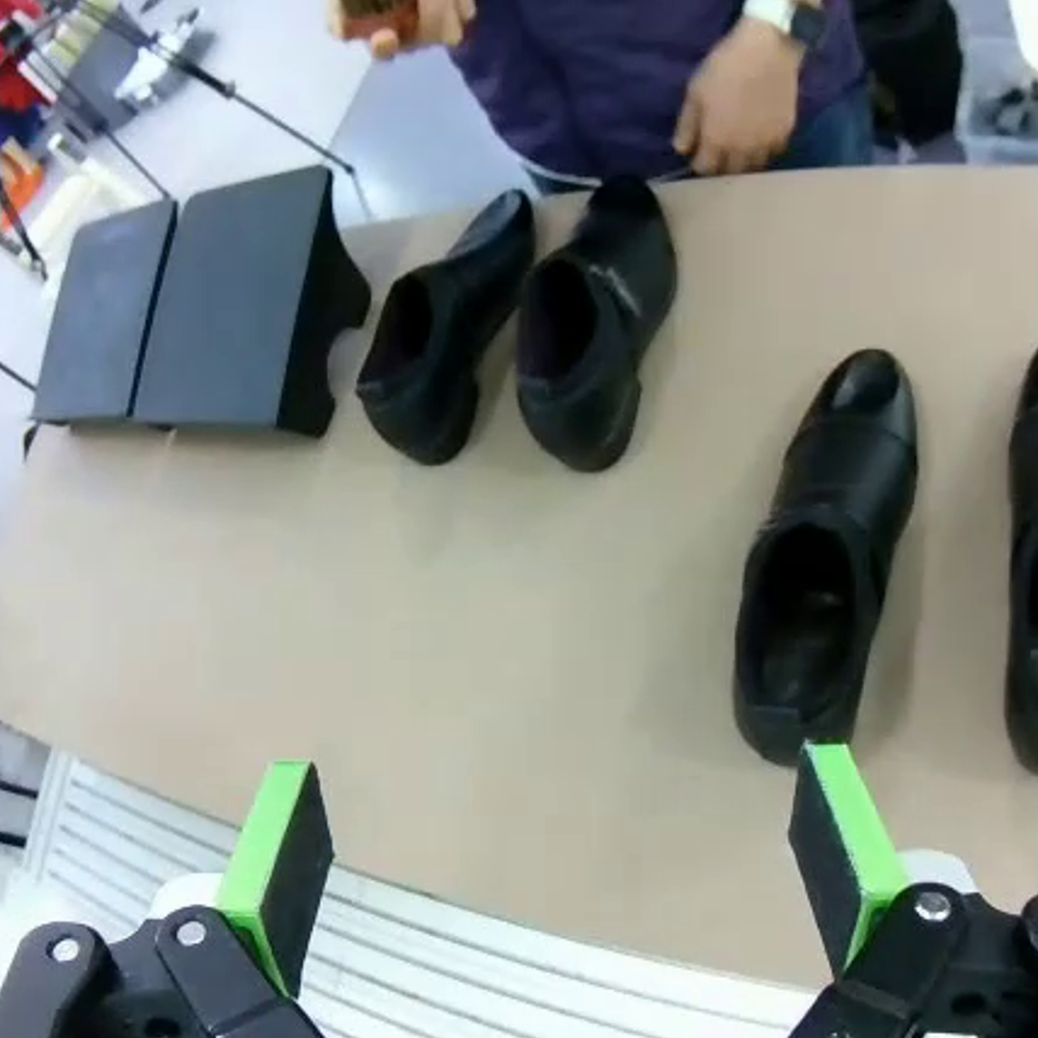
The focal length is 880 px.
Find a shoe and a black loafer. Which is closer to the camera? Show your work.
Shoe: pixel (818, 566), depth ≈ 49.0 cm
Black loafer: pixel (445, 309), depth ≈ 63.4 cm
Comparison: 49.0 < 63.4
Closer: shoe
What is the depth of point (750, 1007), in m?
0.560
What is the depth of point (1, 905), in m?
0.800
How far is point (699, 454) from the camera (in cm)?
60.3
